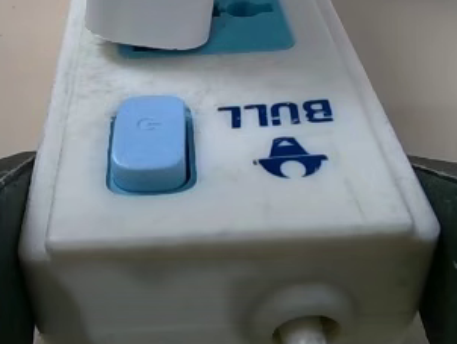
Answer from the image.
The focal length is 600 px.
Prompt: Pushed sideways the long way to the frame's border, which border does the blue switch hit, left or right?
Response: Right

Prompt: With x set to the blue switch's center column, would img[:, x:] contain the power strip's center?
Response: Yes

